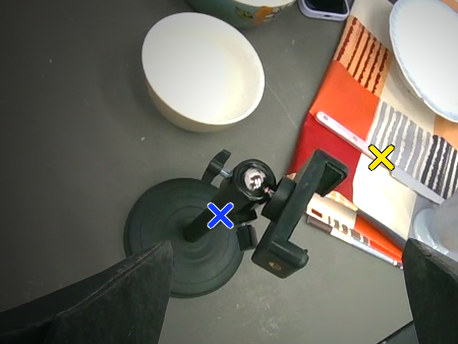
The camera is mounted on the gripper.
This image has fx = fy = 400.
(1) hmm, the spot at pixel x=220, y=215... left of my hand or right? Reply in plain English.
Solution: The answer is left.
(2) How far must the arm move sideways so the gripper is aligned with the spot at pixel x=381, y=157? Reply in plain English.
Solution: My estimate is 12.0 cm right.
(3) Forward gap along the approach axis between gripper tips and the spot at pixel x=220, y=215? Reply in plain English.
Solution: Around 8.4 cm to go.
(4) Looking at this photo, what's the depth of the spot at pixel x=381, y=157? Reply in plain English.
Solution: The depth is 50.7 cm.
